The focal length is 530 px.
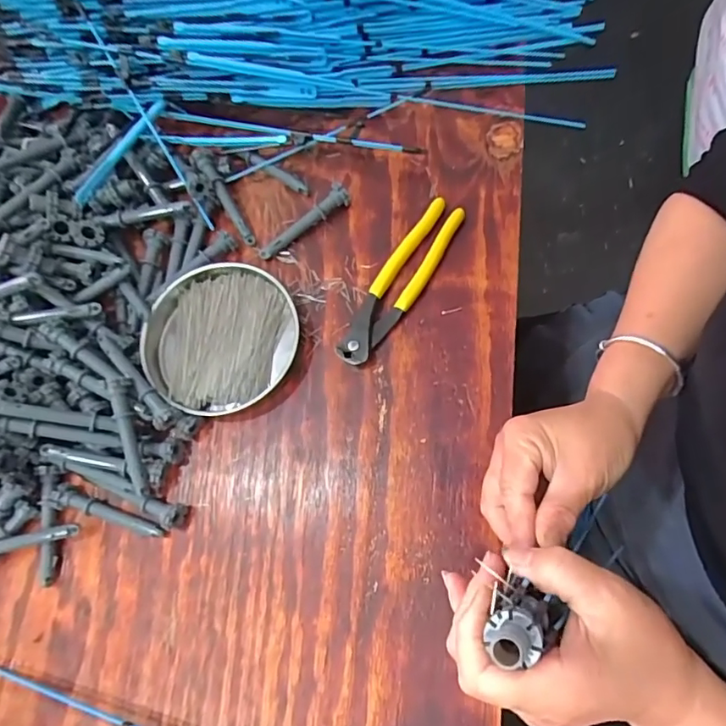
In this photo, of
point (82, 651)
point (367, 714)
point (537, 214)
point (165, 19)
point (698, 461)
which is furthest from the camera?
point (537, 214)

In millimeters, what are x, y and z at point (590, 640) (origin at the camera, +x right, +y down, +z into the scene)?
(99, 120, 212)

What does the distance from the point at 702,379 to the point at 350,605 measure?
0.289m

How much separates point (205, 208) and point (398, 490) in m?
0.312

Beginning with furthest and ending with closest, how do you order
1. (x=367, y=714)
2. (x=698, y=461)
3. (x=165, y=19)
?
(x=165, y=19) → (x=367, y=714) → (x=698, y=461)

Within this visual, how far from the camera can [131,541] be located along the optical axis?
1.446 ft

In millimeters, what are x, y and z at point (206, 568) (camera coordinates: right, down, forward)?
(-120, 164, 420)

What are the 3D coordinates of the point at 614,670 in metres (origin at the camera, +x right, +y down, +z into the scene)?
(0.106, 0.129, 0.203)

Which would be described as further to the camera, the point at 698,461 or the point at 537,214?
the point at 537,214

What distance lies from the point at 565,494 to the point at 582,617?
0.074 meters

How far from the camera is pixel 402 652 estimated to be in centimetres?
37.4

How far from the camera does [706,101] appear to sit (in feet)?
3.207

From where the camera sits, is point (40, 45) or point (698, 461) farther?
point (40, 45)

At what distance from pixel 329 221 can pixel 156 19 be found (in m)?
0.221

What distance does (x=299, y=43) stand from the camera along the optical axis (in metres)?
0.502

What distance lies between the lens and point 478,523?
1.282 feet

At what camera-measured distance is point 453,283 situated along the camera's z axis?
455 millimetres

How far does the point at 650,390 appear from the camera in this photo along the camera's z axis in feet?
1.021

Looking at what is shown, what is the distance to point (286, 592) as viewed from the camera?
1.319ft

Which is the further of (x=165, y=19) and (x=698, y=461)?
(x=165, y=19)

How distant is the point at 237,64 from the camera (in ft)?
1.634

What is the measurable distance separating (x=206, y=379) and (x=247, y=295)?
0.082 m

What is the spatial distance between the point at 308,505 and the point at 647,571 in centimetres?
30.9
